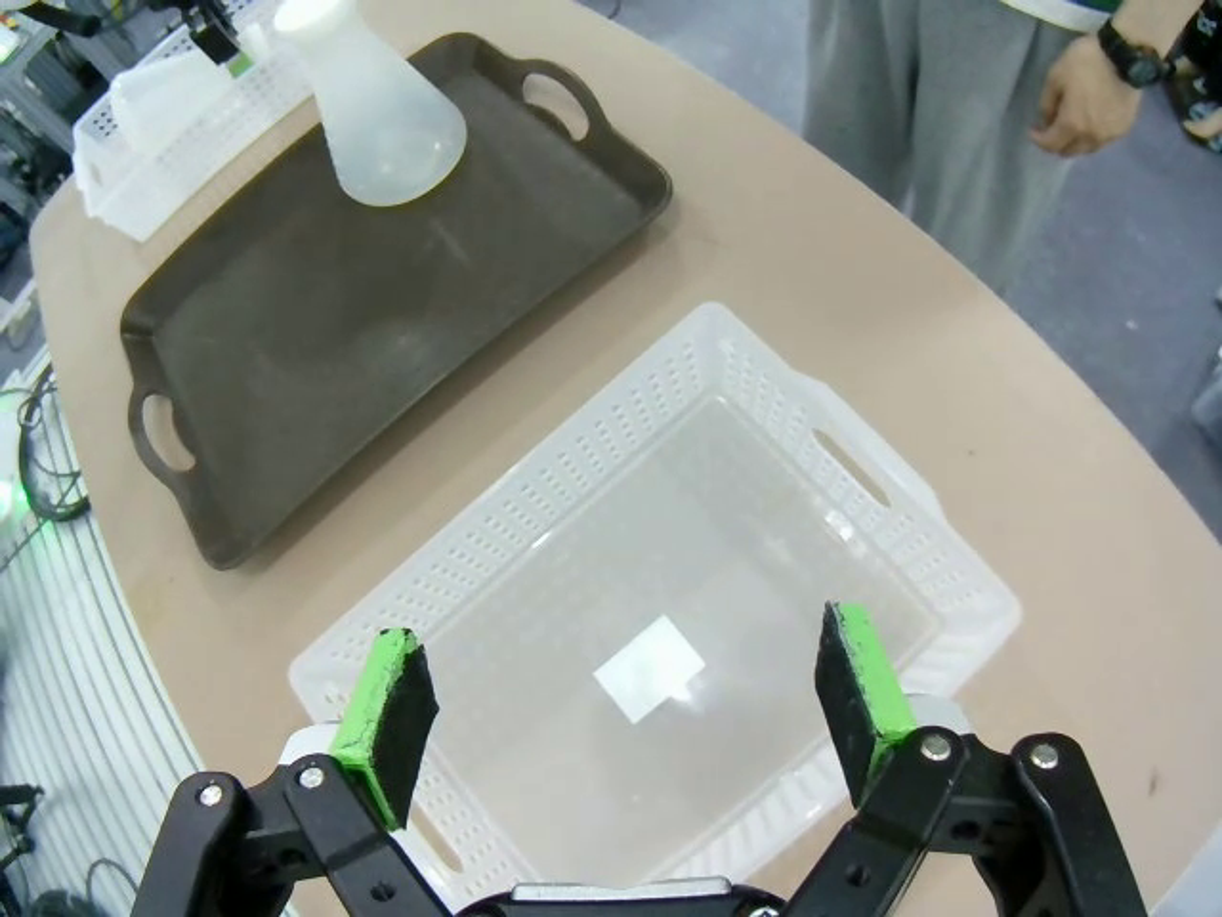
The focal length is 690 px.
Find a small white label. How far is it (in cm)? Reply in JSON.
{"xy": [652, 673], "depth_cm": 36.3}
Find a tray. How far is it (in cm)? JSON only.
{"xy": [312, 314], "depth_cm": 46.3}
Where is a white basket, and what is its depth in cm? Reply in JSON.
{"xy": [707, 425], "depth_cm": 39.5}
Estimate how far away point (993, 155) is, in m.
0.625
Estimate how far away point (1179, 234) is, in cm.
129.7
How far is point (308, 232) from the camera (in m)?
0.488
